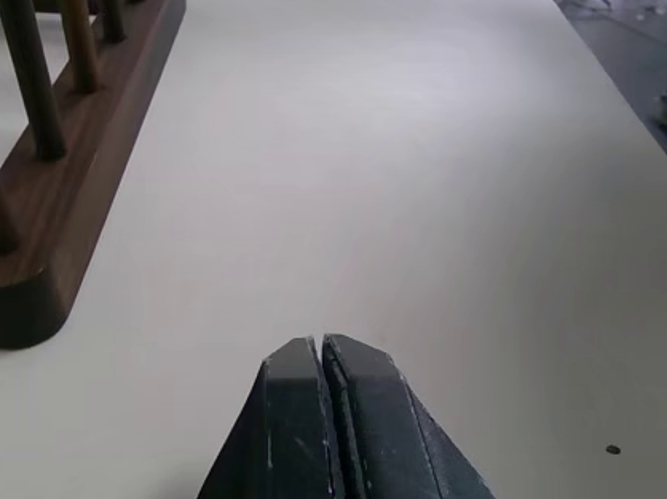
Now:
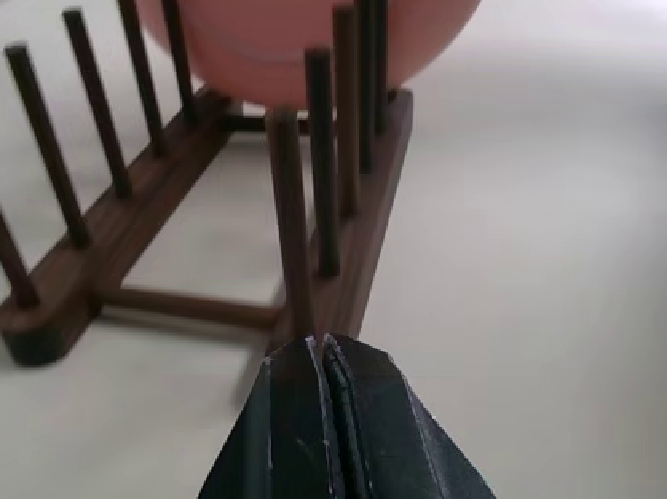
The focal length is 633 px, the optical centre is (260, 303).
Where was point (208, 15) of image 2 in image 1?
out of view
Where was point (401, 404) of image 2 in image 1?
on the gripper
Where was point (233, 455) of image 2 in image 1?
on the gripper
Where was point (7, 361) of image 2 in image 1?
out of view
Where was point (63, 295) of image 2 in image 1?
out of view
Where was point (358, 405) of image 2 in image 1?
on the gripper
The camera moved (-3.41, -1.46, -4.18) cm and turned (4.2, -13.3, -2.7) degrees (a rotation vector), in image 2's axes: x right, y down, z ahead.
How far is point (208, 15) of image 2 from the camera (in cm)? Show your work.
In image 1: out of view, so can't triangulate
Depth: about 31.2 cm
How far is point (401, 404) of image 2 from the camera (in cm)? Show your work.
In image 1: it moves with the camera, so can't triangulate
Depth: about 7.5 cm
